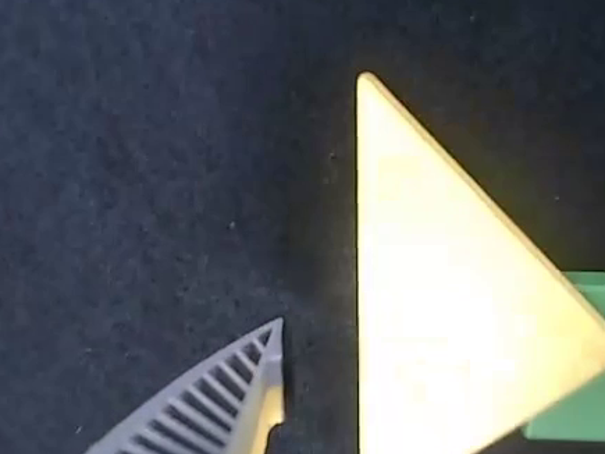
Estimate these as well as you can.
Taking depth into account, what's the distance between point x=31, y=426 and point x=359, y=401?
6.8 cm

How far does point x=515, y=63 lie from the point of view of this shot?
10.5 cm

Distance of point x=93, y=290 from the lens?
12.1 cm

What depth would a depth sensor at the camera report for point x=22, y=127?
11.1 cm

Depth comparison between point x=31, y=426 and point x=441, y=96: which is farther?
point x=31, y=426

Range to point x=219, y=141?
11.1 cm

